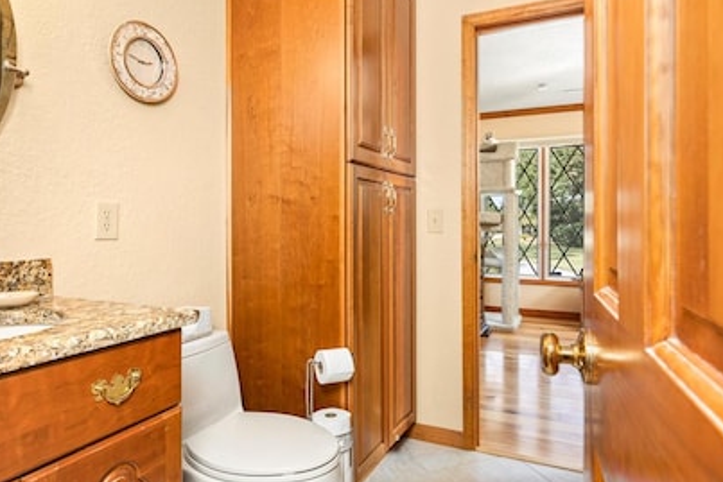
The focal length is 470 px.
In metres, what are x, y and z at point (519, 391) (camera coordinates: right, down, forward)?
(1.00, 0.95, 3.00)

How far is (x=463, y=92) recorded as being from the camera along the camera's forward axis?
2.24 metres

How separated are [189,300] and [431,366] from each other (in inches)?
48.3

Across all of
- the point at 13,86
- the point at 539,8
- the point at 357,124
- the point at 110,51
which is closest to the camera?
the point at 13,86

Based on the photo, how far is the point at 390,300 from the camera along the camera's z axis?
6.85 ft

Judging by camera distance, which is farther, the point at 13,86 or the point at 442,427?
the point at 442,427

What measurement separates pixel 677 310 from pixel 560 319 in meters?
5.29

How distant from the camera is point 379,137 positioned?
1.93 m

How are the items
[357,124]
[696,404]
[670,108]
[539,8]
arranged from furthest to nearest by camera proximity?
[539,8]
[357,124]
[670,108]
[696,404]

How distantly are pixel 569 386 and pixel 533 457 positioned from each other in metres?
1.02

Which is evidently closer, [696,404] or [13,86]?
[696,404]

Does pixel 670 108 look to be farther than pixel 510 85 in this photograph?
No

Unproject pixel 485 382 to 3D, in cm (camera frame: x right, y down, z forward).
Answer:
(83, 94, 318)

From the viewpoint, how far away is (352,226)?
173 cm

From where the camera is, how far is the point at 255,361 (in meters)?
1.86

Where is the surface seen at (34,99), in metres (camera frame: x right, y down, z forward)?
(-0.87, -0.38, 1.24)

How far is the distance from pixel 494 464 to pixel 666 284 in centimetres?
205

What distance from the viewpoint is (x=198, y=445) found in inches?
53.0

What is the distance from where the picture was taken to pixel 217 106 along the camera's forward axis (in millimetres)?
1858

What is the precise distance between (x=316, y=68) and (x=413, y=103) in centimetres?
74

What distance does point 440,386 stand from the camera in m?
2.34

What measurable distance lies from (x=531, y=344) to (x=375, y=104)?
3.00m

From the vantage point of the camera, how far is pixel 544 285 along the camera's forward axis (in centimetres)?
533
